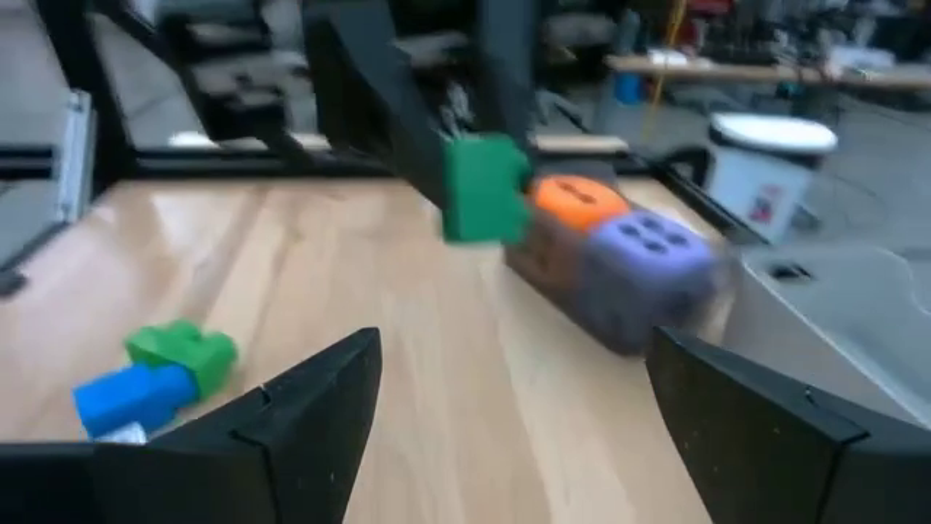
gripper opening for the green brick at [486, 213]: 2.3 cm.
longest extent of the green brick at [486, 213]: 3.2 cm.
